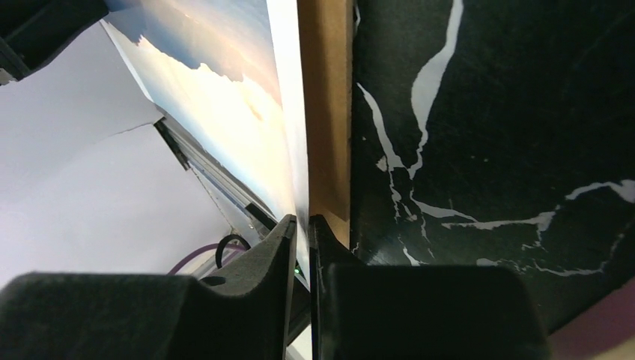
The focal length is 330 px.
Query: Which of these two is further from the camera: point x=486, y=172, point x=55, y=141? Answer in a sentence.
Result: Of point x=486, y=172 and point x=55, y=141, the more remote from the camera is point x=55, y=141.
Query: Depth to point x=389, y=111, please. Answer in inches. Answer in a sentence.
Result: Measured from the camera, point x=389, y=111 is 3.5 inches away.
Query: What is the Euclidean distance between point x=284, y=72 and point x=43, y=124, in inches? Answer in a sentence.
Result: The vector from point x=284, y=72 to point x=43, y=124 has a length of 16.4 inches.
Query: How far apart, point to point, are point x=55, y=141 and point x=35, y=49, in inches? Answer in a sentence.
Result: Between point x=55, y=141 and point x=35, y=49, the distance is 8.9 inches.
Query: whats closer to the camera point x=35, y=49 or point x=43, y=124
Answer in a sentence.
Result: Of point x=35, y=49 and point x=43, y=124, the lower depth value goes to point x=35, y=49.
Query: which is deeper point x=302, y=296 or point x=284, y=72
Answer in a sentence.
Result: Measured from the camera, the farther of point x=302, y=296 and point x=284, y=72 is point x=302, y=296.
